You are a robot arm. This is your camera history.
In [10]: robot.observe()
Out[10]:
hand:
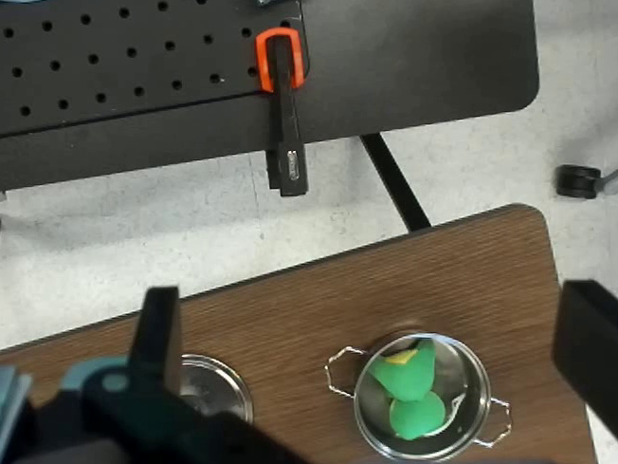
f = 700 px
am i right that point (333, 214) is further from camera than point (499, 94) Yes.
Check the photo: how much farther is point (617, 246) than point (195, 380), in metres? 0.756
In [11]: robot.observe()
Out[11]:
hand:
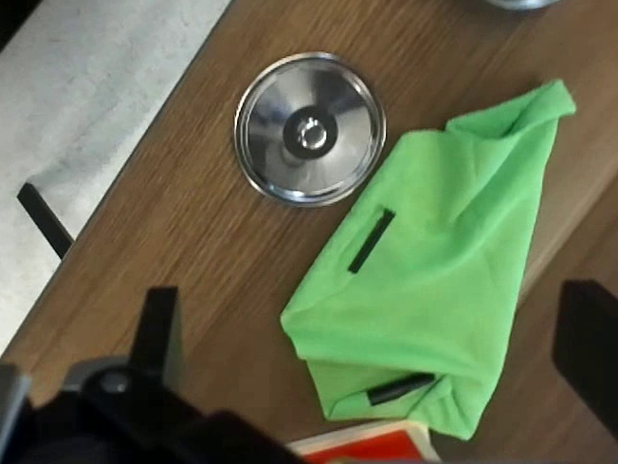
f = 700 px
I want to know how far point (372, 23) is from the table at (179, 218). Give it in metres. 0.173
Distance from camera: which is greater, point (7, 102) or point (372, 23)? point (7, 102)
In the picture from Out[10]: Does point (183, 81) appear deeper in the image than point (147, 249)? No.
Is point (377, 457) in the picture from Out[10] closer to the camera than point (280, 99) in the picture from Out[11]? No.
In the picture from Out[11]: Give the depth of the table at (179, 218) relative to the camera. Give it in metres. 0.452
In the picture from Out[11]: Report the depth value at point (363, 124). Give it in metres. 0.453
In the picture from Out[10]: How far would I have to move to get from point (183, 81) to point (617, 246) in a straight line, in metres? 1.020
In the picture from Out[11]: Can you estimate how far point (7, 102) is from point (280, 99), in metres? 0.729
